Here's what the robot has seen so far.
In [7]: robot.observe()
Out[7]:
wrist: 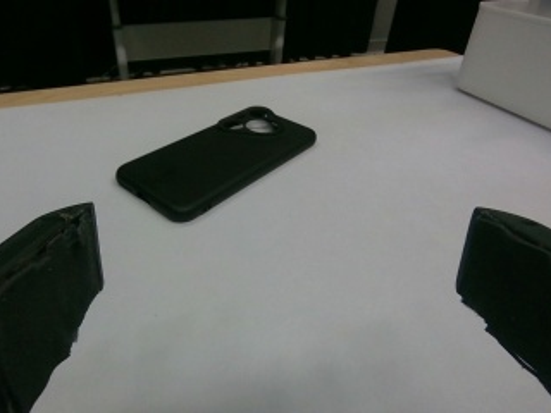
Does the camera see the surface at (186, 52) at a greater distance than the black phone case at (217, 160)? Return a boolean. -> true
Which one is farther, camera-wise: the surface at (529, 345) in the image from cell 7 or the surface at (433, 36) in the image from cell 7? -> the surface at (433, 36) in the image from cell 7
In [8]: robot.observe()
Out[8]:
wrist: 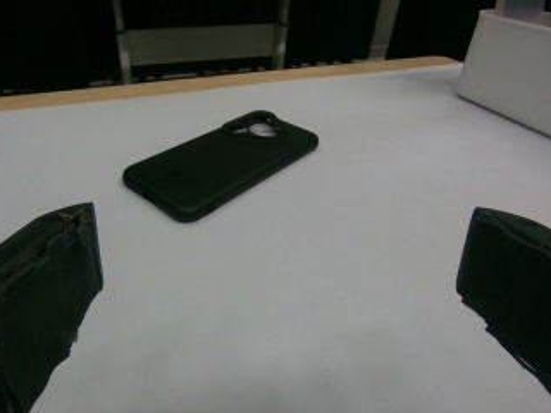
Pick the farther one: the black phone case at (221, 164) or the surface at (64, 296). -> the black phone case at (221, 164)
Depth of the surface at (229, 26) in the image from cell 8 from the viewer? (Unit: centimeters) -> 170.8 centimetres
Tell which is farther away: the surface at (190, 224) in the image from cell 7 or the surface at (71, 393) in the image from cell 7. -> the surface at (190, 224) in the image from cell 7
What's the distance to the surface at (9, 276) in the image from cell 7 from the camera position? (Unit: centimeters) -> 5.8 centimetres
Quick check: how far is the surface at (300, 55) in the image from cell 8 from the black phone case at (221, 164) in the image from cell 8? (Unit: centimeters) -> 239.9 centimetres
